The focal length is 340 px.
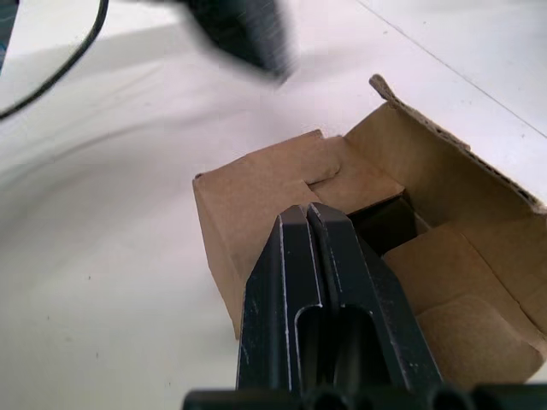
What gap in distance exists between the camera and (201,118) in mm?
238

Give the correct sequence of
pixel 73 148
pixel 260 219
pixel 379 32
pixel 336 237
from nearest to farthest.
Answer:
1. pixel 336 237
2. pixel 260 219
3. pixel 73 148
4. pixel 379 32

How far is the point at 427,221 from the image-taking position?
0.360 ft

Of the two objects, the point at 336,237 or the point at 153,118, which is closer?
the point at 336,237

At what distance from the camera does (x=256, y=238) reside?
4.17 inches

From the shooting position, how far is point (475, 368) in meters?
0.077

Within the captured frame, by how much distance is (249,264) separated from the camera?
100 millimetres

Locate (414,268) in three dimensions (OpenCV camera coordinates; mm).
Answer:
(40, 18, 94)

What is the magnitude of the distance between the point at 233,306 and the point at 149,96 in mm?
198

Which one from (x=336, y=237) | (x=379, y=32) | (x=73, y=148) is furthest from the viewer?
(x=379, y=32)

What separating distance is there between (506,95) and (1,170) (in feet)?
1.254

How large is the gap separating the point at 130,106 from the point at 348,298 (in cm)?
24.1

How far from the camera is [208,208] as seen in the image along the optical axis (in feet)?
0.371

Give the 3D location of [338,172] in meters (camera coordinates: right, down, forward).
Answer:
(0.025, -0.012, 0.126)

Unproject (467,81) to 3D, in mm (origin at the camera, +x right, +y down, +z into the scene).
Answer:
(170, -108, 287)

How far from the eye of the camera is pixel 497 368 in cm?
7.7

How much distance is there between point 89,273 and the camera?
16.9 centimetres

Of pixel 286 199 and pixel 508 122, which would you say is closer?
pixel 286 199

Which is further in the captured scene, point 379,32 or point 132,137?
point 379,32

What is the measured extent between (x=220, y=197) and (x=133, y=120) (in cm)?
16.0

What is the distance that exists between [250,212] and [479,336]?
2.86 inches

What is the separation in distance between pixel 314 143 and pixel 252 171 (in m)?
0.028

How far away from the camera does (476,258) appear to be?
0.093 metres
